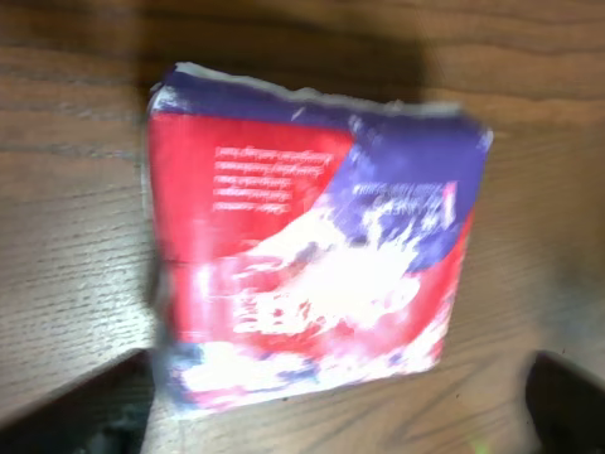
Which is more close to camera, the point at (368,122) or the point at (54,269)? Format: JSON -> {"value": "point at (368,122)"}
